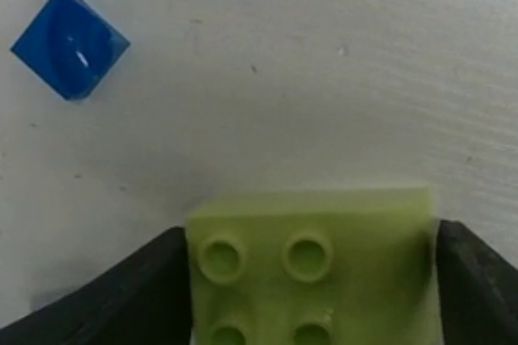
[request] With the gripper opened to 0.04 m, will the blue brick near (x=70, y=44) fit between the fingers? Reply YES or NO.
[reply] YES
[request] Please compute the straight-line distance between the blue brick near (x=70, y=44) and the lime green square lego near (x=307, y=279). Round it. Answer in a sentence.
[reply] Measured in 3D, the distance from the blue brick near (x=70, y=44) to the lime green square lego near (x=307, y=279) is 0.07 m.
